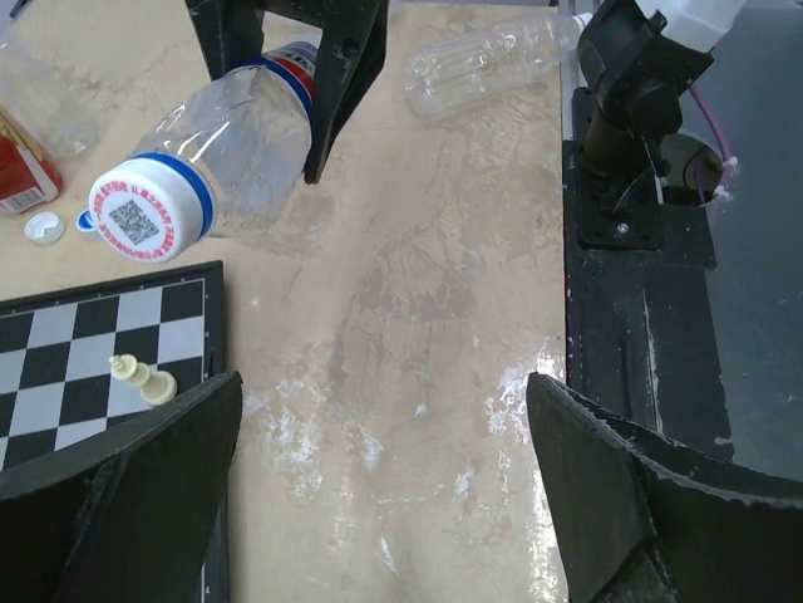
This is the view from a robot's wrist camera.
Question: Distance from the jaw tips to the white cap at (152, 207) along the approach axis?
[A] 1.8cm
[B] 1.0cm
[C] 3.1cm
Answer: [C] 3.1cm

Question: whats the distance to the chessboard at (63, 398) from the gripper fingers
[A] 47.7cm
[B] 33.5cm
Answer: [B] 33.5cm

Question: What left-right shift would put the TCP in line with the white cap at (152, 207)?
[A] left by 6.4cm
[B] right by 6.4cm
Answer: [A] left by 6.4cm

